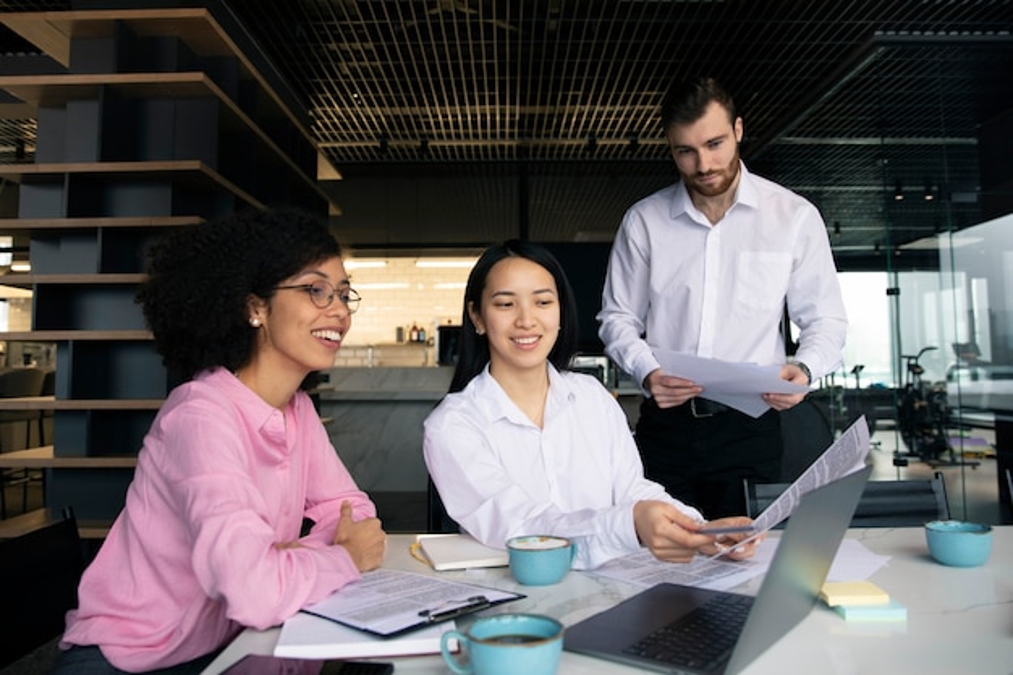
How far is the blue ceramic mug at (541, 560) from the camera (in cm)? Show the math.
Edge pixels: (507, 552), (575, 552)
Physical span across the view ≈ 10.3 cm
Span in the image = 575 - 507 = 68 px
Focal length ≈ 760 px
Depth = focal length × physical span / span in the image = 760 × 10.3 / 68 = 115.1 cm
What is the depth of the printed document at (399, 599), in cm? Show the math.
Edge pixels: (301, 610), (524, 596)
Physical span across the view ≈ 30.2 cm
Span in the image = √((524 - 301)² + (610 - 596)²) = 223 px
Depth = focal length × physical span / span in the image = 760 × 30.2 / 223 = 102.9 cm
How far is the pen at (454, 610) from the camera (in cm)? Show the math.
Edge pixels: (421, 618), (488, 599)
Physical span across the view ≈ 8.8 cm
Span in the image = √((488 - 421)² + (618 - 599)²) = 70 px
Depth = focal length × physical span / span in the image = 760 × 8.8 / 70 = 95.5 cm
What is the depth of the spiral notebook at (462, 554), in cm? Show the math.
Edge pixels: (420, 553), (506, 551)
Physical span across the view ≈ 15.0 cm
Span in the image = √((506 - 420)² + (553 - 551)²) = 86 px
Depth = focal length × physical span / span in the image = 760 × 15.0 / 86 = 132.6 cm
